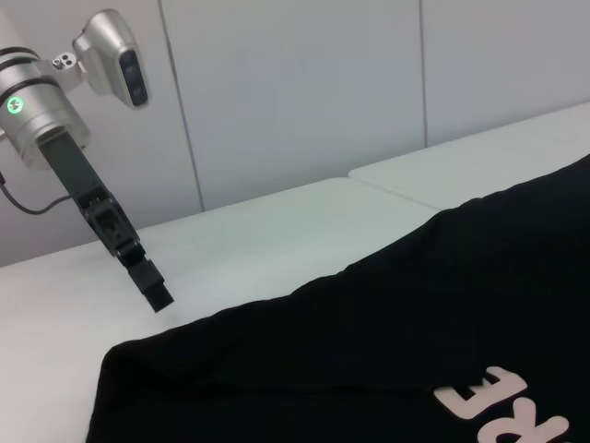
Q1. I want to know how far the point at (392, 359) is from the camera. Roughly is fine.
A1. about 0.40 meters

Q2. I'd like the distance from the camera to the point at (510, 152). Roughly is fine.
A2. about 0.85 meters

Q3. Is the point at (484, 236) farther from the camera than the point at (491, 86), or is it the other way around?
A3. the point at (491, 86)

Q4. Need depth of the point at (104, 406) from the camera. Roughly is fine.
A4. about 0.38 meters

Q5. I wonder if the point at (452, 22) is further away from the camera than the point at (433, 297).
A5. yes

